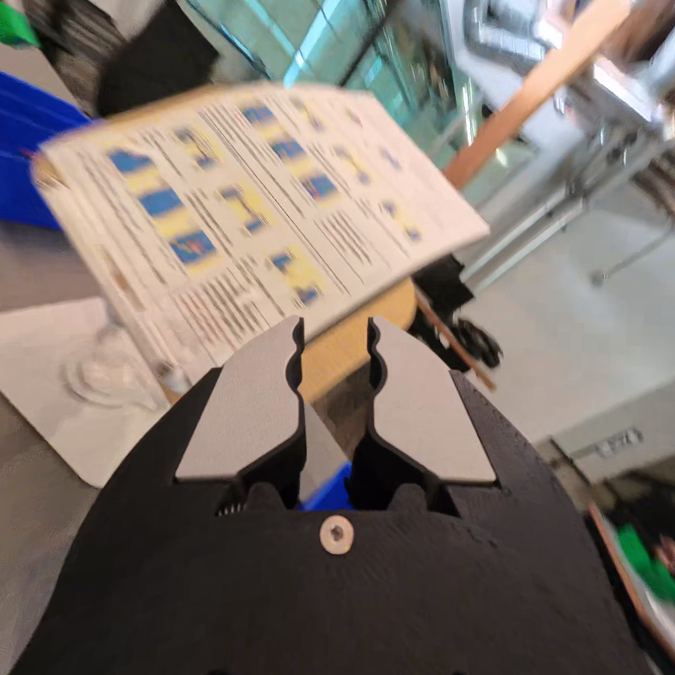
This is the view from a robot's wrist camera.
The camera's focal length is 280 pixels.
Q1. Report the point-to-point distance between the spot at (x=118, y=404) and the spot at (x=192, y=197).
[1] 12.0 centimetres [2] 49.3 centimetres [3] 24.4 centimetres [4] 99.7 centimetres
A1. [3] 24.4 centimetres

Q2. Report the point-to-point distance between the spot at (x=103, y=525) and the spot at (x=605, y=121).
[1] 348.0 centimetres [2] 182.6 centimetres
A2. [1] 348.0 centimetres

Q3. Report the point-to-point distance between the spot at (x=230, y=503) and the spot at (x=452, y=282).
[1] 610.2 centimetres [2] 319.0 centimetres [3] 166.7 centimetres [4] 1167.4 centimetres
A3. [3] 166.7 centimetres

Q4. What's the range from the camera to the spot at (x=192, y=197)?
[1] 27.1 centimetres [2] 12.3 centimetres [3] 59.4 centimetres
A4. [1] 27.1 centimetres

